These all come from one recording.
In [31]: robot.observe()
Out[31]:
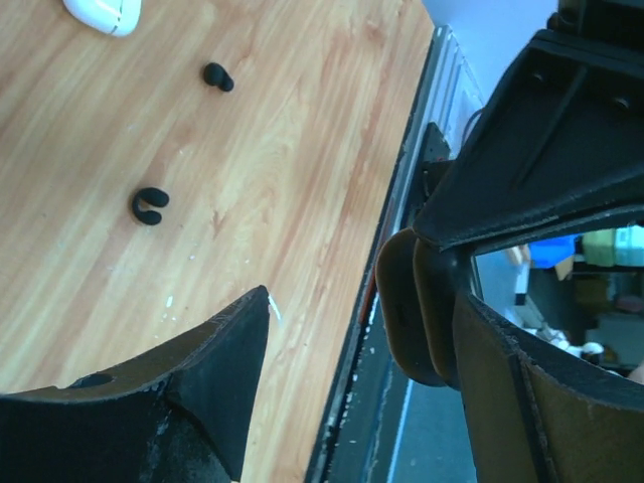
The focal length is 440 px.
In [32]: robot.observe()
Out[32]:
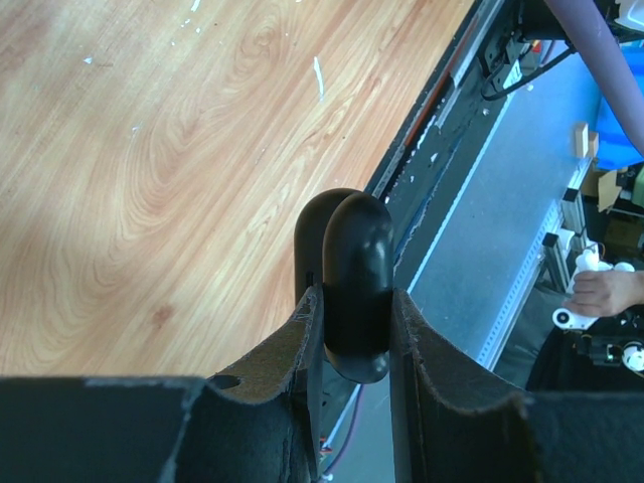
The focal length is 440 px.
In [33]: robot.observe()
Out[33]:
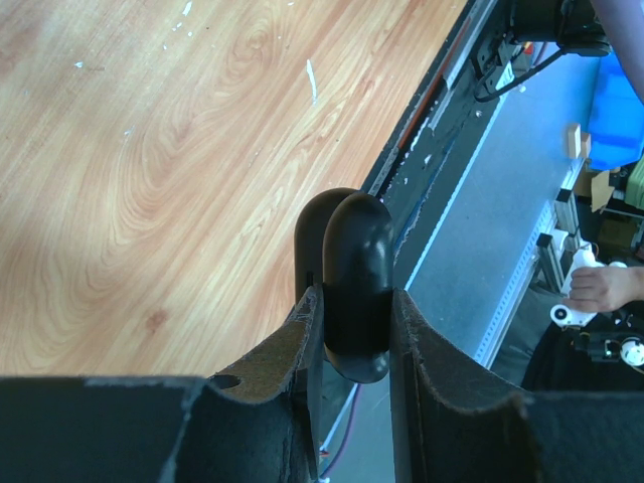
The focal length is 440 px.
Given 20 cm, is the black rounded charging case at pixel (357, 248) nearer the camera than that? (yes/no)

yes

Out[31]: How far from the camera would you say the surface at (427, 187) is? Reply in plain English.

The surface at (427, 187) is at a depth of 63.0 cm.

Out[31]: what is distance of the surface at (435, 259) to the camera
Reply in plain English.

The surface at (435, 259) sits 15.0 cm from the camera.

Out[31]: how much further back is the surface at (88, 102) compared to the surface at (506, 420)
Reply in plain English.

Seen from the camera, the surface at (88, 102) lies further off than the surface at (506, 420) by about 21.2 cm.

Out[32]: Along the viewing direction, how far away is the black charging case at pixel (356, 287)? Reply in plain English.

Relative to the camera, the black charging case at pixel (356, 287) sits at a depth of 13.3 cm.

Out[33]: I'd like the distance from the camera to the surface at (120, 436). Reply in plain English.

Along the camera's viewing axis, the surface at (120, 436) is 3.3 cm out.

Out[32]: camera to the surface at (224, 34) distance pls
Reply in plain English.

Relative to the camera, the surface at (224, 34) sits at a depth of 28.0 cm.

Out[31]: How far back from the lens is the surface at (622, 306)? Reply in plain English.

The camera is separated from the surface at (622, 306) by 424.4 cm.

